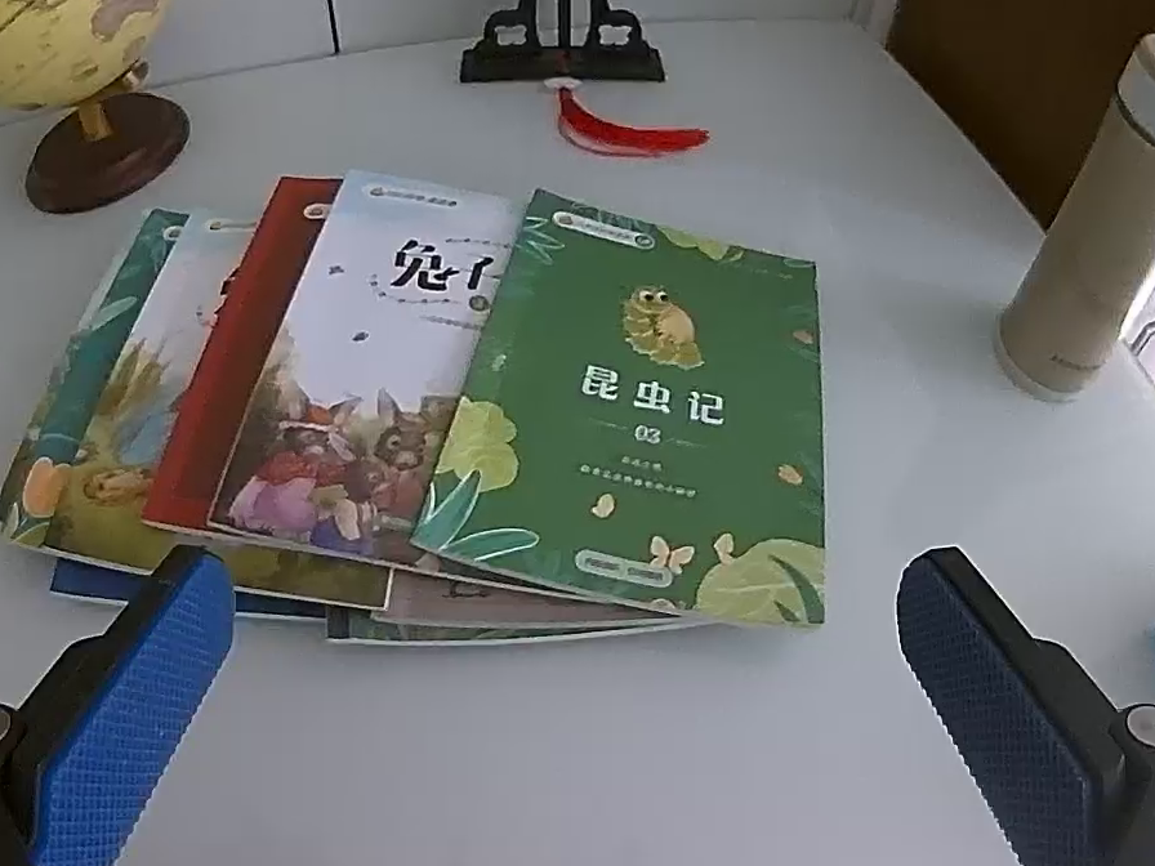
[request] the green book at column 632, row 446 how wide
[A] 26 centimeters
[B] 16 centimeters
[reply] B
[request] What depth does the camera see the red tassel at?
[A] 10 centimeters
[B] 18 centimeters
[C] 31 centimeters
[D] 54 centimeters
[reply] D
